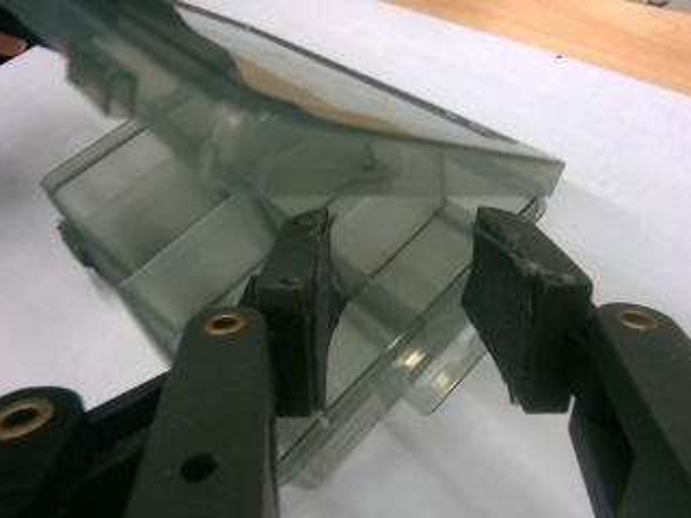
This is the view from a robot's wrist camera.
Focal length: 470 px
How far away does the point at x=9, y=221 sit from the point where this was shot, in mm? The camera is 295 millimetres from the point at x=9, y=221.
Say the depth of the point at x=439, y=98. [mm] Estimated at 265 millimetres.
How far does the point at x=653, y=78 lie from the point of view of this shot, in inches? It's about 10.3 inches away.
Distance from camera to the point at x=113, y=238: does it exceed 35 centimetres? No
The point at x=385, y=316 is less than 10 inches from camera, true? Yes
